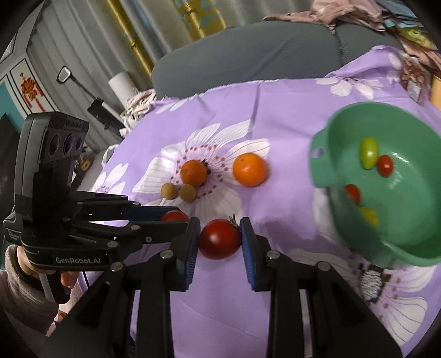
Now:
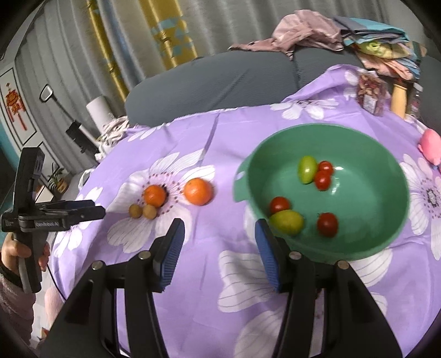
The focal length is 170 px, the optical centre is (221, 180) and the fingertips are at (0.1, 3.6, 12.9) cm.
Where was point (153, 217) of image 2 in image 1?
[192, 199]
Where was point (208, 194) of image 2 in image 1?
[262, 172]
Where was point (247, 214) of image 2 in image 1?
[316, 200]
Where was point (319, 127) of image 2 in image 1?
[383, 107]
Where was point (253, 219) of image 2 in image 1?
[322, 206]
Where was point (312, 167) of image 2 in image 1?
[374, 150]
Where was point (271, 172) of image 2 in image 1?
[337, 152]
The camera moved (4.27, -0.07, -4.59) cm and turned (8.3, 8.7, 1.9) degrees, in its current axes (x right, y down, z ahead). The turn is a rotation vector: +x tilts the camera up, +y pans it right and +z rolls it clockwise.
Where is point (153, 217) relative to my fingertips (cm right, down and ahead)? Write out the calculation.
In image 1: (192, 199)
Lens distortion: too large to triangulate
Depth by eye ≈ 28.2 cm
Right of the camera ≈ -12.2 cm
Down from the camera ≈ 6.7 cm
From the fingertips = (right, down, depth) − fingertips = (-12.2, 6.7, 28.2) − (0.1, 3.6, 12.9) = (-12.3, 3.1, 15.3) cm
Between the fingers? no
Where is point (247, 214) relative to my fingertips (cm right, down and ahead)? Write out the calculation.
In image 1: (316, 200)
Lens distortion: too large to triangulate
Depth by eye ≈ 20.6 cm
Right of the camera ≈ 3.2 cm
Down from the camera ≈ 4.3 cm
From the fingertips = (right, down, depth) − fingertips = (3.2, 4.3, 20.6) − (0.1, 3.6, 12.9) = (3.1, 0.7, 7.7) cm
Between the fingers? no
